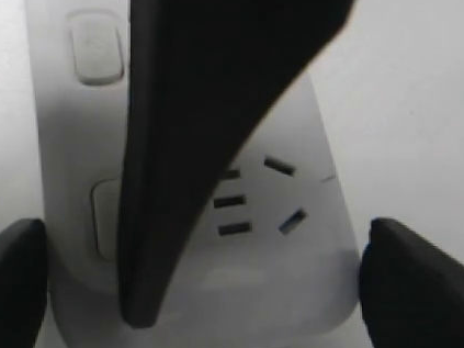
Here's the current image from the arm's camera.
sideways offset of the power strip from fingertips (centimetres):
right: 2
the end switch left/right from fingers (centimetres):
left: 2
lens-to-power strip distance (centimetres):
12
